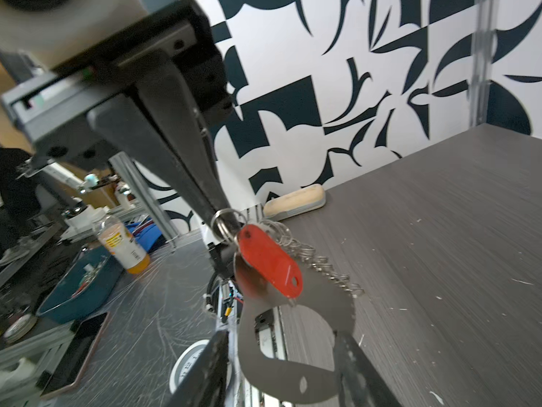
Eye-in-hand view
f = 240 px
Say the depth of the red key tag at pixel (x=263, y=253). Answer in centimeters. About 13.0 cm.
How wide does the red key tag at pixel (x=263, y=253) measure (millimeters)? About 17 mm.
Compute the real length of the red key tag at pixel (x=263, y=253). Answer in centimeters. About 4.6 cm.
